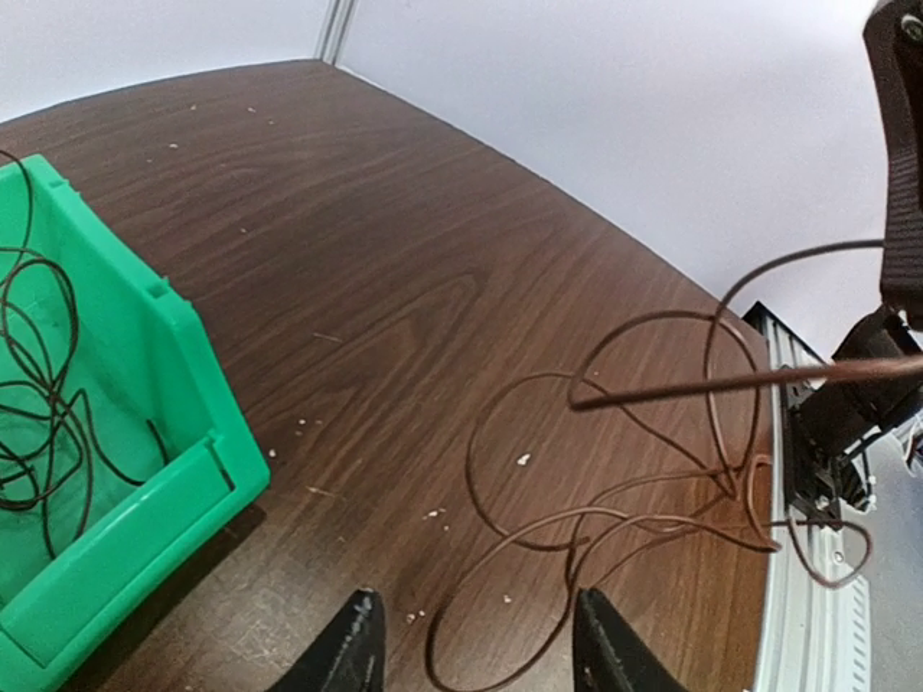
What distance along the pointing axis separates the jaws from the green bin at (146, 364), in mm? ~69 millimeters
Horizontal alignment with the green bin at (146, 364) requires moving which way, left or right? left
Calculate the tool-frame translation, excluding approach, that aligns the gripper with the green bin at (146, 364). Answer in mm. left: 119 millimeters; up: 25 millimeters
